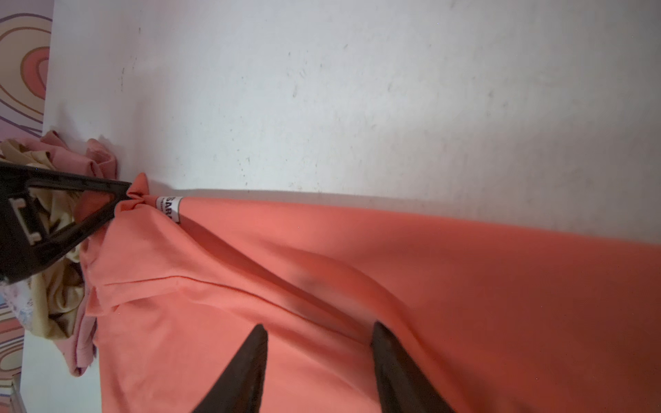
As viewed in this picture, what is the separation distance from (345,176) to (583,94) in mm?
80

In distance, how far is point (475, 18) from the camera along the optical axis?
8.4 centimetres

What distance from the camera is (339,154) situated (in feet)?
0.36

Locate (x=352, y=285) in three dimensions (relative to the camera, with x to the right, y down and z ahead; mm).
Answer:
(14, 33, 100)

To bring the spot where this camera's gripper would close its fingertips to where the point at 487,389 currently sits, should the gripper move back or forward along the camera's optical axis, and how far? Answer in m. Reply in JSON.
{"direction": "back", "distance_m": 0.019}

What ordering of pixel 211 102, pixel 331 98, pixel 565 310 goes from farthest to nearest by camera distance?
pixel 211 102 > pixel 331 98 > pixel 565 310

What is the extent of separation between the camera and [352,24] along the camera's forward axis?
0.355ft

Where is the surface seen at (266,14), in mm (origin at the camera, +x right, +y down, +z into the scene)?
(-31, -105, 136)

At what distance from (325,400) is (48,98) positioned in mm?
608

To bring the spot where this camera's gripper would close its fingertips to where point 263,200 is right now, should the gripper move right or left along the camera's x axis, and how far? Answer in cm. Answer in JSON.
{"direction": "left", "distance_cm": 3.0}

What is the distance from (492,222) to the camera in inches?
3.17

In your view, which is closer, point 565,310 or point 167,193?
point 565,310

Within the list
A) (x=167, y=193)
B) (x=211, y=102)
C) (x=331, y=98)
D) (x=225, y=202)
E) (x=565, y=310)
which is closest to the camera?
(x=565, y=310)

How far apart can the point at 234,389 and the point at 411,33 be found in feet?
0.43

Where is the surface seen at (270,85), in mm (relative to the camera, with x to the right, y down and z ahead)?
(-28, -64, 133)

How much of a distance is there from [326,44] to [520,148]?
3.67 inches

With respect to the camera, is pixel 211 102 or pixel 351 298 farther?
pixel 211 102

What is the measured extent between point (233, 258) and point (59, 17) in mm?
556

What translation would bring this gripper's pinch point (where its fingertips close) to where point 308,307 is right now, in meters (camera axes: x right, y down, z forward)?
(-0.004, -0.005, 0.016)

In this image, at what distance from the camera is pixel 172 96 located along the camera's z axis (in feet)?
0.61

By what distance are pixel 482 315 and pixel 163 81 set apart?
0.852 feet

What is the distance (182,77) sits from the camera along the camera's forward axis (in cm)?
18.1

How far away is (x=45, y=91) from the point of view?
43.4 cm

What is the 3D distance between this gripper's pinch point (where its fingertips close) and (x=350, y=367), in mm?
21

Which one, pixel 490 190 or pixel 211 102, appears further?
pixel 211 102

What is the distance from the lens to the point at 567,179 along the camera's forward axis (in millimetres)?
71

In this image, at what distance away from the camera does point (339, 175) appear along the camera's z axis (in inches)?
4.29
